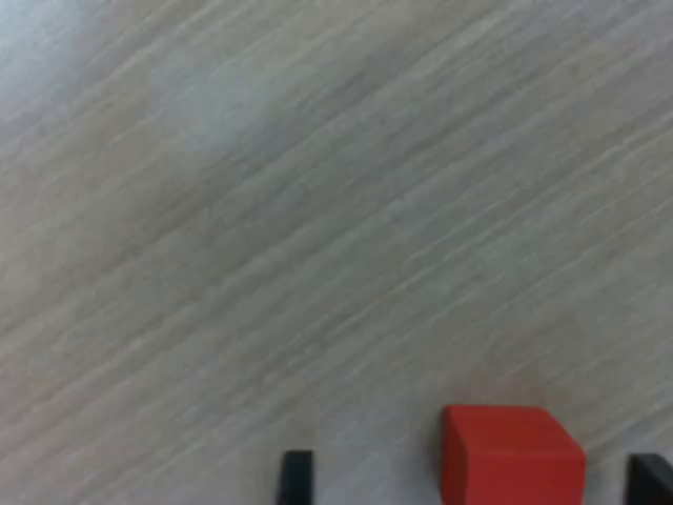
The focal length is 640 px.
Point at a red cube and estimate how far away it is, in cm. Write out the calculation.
Pixel: (508, 455)
Opposite edges: (444, 455), (584, 455)
Apparent size = 584 − 444 = 140 px
Actual size ≈ 3.3 cm
Depth = focal length × actual size ÷ apparent size = 640 × 3.3 ÷ 140 = 15.1 cm
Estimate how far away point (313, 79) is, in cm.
14.9
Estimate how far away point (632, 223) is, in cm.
15.6
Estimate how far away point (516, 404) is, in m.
0.163
